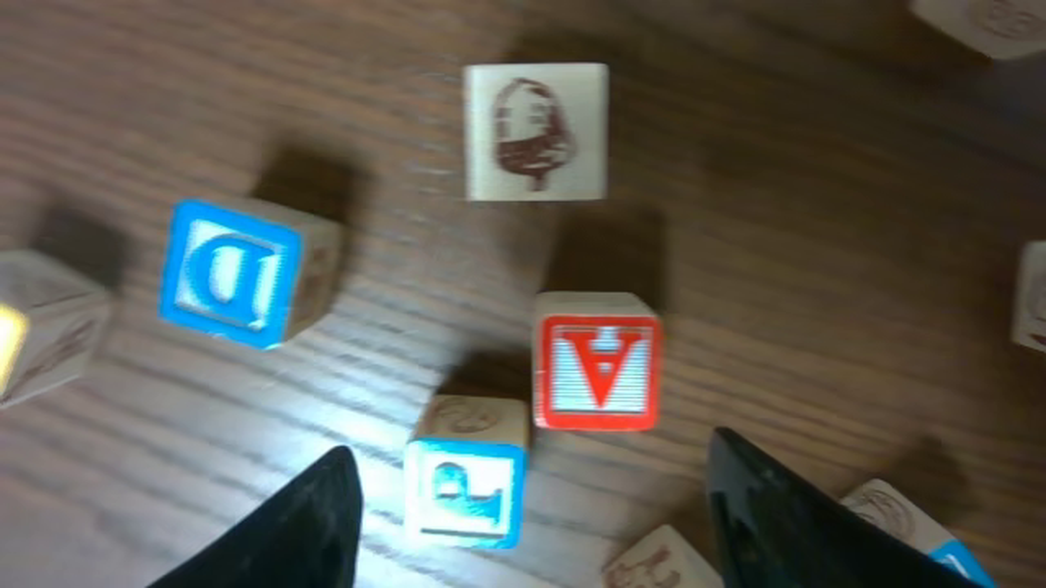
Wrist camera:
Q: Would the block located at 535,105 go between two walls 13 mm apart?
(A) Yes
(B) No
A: (B) No
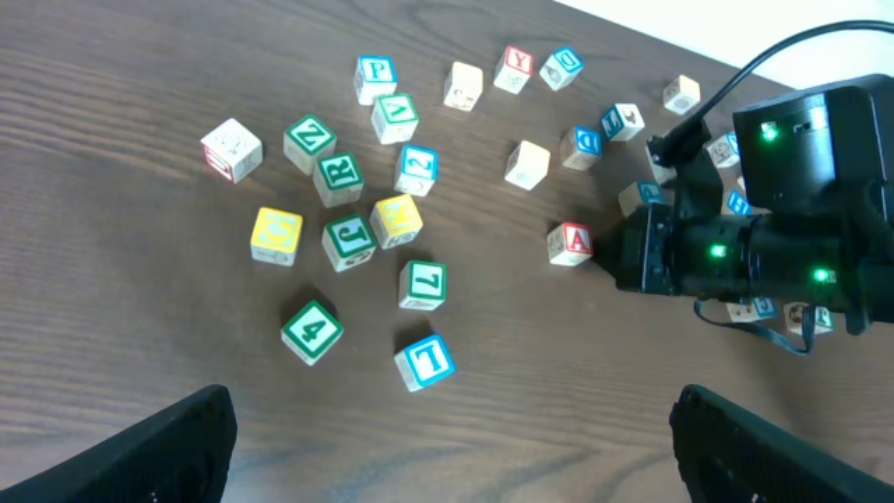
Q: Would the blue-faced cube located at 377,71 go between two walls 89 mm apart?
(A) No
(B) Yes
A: (B) Yes
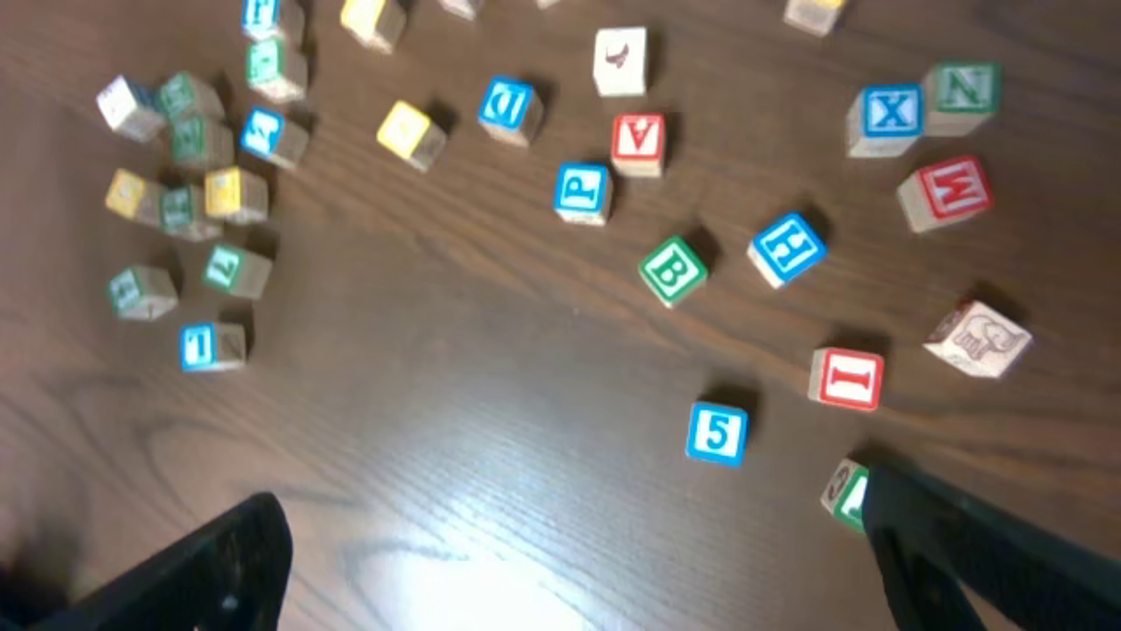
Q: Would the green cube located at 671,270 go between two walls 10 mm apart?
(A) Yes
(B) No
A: (B) No
